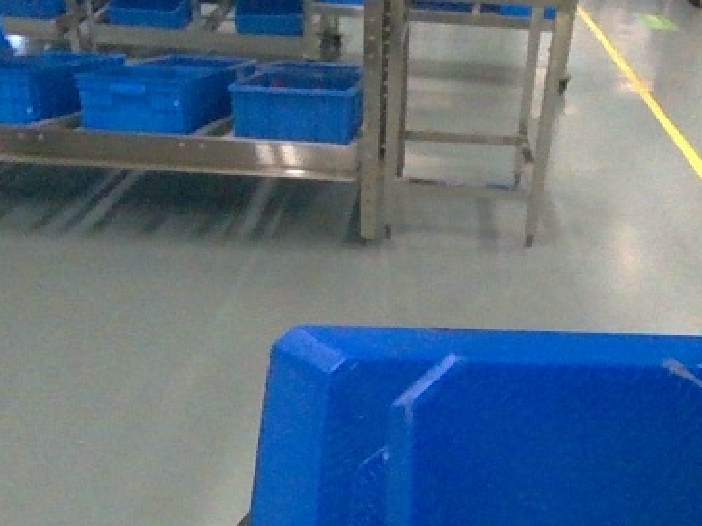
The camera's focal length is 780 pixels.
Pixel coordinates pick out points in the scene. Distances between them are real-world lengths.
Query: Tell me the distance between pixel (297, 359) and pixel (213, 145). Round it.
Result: 91 in.
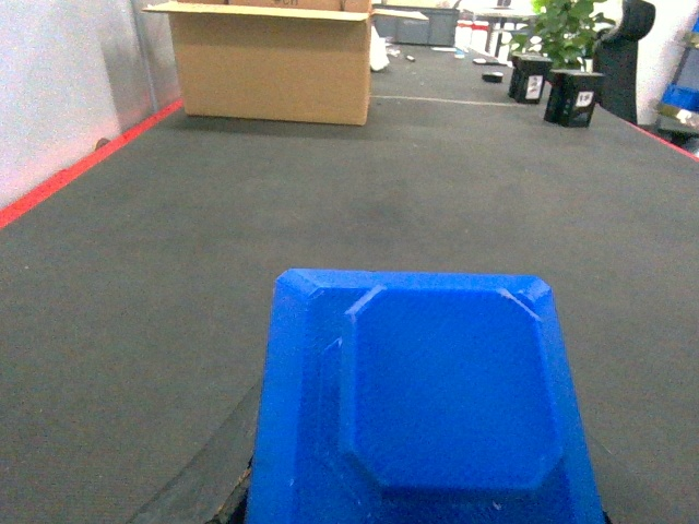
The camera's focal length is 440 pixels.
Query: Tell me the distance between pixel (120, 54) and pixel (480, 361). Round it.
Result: 46 in.
